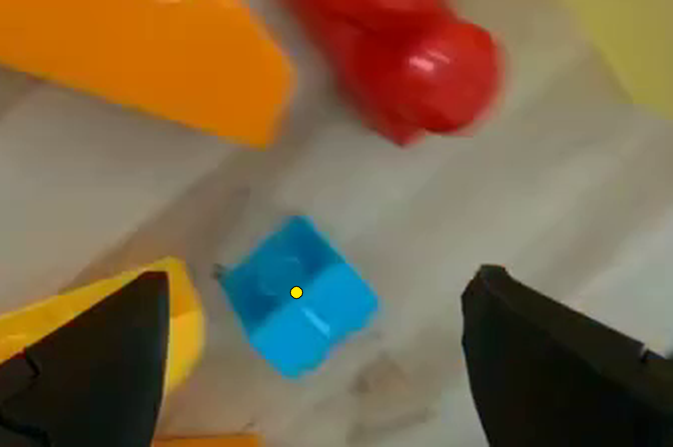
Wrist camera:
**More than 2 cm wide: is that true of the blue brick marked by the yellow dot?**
yep

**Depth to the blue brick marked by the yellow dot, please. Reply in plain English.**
Roughly 16 cm from the viewpoint.

